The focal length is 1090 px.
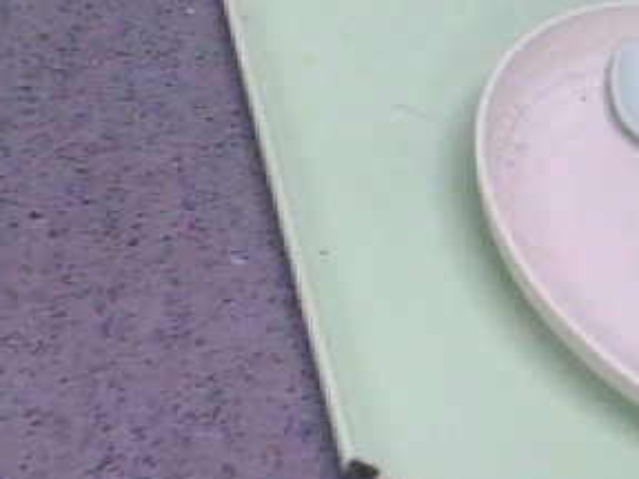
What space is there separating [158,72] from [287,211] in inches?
3.25

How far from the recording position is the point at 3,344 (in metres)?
0.30

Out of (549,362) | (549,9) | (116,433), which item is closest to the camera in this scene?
(116,433)

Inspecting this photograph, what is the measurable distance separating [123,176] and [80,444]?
98mm

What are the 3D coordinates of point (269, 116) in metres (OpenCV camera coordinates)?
(-0.017, -0.042, 0.377)

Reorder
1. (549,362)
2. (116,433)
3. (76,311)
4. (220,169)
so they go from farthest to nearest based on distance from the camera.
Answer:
(220,169) → (549,362) → (76,311) → (116,433)

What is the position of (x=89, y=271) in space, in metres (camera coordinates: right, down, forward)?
(-0.068, 0.009, 0.320)

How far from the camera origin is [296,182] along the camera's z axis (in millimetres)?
359

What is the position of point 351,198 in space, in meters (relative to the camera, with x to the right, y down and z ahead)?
(0.010, -0.013, 0.361)

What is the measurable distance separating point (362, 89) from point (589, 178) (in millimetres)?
85

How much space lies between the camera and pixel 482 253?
0.36 metres

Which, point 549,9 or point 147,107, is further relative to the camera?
point 549,9

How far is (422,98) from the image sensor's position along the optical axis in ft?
1.31

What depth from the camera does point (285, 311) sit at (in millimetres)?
327

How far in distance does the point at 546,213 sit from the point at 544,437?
86mm

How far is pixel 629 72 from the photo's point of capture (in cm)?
41.3

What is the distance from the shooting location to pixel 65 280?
0.32 meters

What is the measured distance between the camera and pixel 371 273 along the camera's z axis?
343 millimetres

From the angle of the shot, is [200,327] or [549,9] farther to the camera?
[549,9]

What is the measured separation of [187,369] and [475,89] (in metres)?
0.17

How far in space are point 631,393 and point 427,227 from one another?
86 millimetres

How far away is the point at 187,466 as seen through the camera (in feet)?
0.94

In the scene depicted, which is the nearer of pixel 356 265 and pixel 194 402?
pixel 194 402
